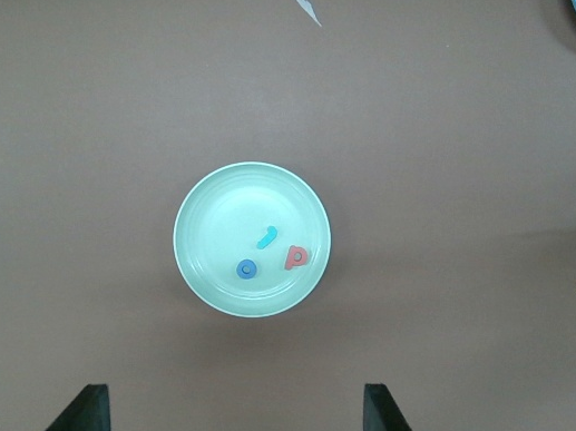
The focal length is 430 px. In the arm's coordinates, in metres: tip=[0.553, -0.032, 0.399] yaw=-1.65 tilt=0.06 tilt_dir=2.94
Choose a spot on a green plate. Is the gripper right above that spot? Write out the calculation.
Green plate: pixel (253, 232)
Where the gripper would land: (260, 232)
Offset right in the image ~ -0.009 m
Offset up in the image ~ 0.000 m
Image right, in the arm's axes = (cos(yaw), sin(yaw)) = (cos(-1.65), sin(-1.65)) = (-0.079, -0.997)
Image up, in the arm's axes = (-sin(yaw), cos(yaw)) = (0.997, -0.079)
Move = offset right * image right + offset up * image up = -0.009 * (-0.079, -0.997) + 0.000 * (0.997, -0.079) = (0.001, 0.009) m
Target = tip + move = (0.553, -0.032) + (0.001, 0.009) = (0.554, -0.023) m
Length of the move = sqrt(0.001**2 + 0.009**2) = 0.009 m
Lined up (within 0.02 m)? 0.009 < 0.02, so yes
